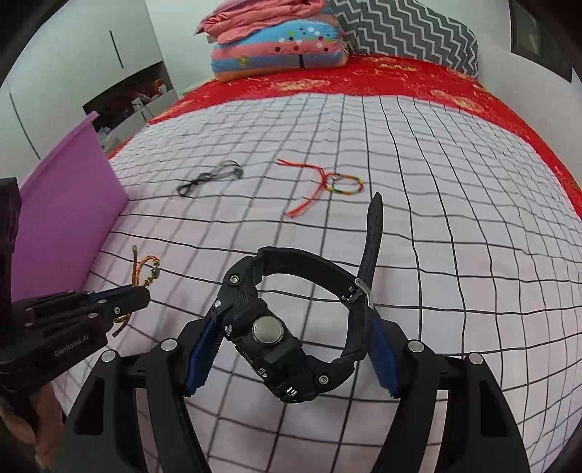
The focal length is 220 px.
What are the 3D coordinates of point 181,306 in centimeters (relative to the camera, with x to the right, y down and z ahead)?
(-11.0, 5.8, 19.7)

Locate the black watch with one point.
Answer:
(291, 328)

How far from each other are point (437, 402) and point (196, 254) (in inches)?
10.79

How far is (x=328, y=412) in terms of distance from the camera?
0.428 ft

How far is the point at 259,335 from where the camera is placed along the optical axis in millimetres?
90

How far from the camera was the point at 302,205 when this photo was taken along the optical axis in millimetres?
246

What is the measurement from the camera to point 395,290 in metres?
0.176

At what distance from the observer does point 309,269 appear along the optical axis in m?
0.113

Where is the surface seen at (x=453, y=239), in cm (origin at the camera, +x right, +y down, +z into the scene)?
(17.4, -0.9, 19.5)

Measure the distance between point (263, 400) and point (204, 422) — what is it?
5.7cm

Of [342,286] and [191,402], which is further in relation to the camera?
[191,402]

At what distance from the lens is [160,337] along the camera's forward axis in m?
0.179

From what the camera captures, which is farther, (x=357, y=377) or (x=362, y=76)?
(x=362, y=76)

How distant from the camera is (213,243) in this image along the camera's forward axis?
239 millimetres

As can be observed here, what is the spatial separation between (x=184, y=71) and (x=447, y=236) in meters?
2.504

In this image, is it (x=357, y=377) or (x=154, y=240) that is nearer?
(x=357, y=377)

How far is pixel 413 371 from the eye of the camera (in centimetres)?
6.3

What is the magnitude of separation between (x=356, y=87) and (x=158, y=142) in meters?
0.604
